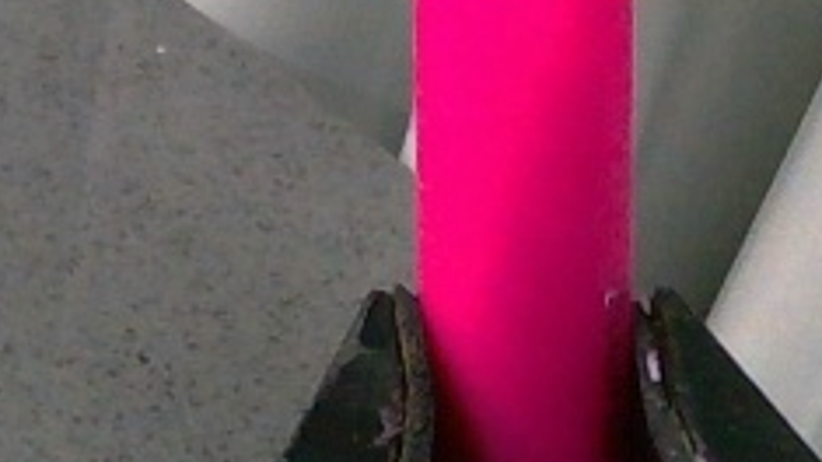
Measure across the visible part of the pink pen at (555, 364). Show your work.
True size: about 1.3 cm
Edges: (431, 364), (627, 364)
Apparent size = 627 - 431 = 196 px
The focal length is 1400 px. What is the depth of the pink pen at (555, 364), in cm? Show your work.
Distance = focal length * true size / apparent size = 1400 * 1.3 / 196 = 9.3 cm
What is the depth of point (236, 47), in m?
0.504
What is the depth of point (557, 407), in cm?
8.8
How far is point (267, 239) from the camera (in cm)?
41.9
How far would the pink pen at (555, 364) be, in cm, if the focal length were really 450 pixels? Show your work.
Distance = focal length * true size / apparent size = 450 * 1.3 / 196 = 3.0 cm
